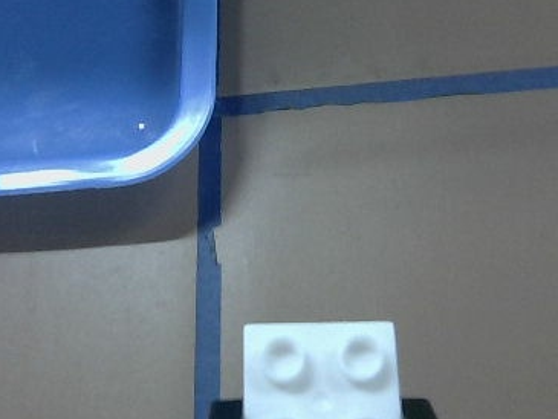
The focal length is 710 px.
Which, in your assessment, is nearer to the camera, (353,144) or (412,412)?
(412,412)

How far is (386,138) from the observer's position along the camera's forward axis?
292 millimetres

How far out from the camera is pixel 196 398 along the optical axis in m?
0.266

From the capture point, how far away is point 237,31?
32.0 cm

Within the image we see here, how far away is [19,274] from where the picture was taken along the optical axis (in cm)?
29.4

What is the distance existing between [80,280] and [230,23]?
13.2cm

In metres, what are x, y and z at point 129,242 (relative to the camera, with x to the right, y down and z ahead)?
(-0.062, 0.013, 0.292)

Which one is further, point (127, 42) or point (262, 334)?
point (127, 42)

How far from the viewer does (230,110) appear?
0.306m

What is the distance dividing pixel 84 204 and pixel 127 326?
5.7 cm

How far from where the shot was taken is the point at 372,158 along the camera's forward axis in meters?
0.290

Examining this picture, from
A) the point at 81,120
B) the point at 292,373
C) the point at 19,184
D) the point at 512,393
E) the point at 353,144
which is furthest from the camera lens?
the point at 81,120

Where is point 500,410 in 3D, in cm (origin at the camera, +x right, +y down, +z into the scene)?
(7.7, 7.0, 25.0)

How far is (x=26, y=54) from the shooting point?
0.331 meters

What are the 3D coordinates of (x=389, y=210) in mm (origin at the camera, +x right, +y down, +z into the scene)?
(43, 0, 281)

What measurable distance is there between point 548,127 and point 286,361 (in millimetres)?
183

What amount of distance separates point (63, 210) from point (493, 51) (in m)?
0.194

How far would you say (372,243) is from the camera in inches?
10.92

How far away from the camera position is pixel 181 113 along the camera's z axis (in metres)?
0.273

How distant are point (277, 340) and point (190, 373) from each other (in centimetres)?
12.9

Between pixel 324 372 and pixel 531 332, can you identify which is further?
pixel 531 332

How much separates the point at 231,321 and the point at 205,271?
0.023m

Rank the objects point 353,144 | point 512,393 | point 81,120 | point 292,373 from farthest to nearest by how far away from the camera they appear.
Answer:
point 81,120
point 353,144
point 512,393
point 292,373
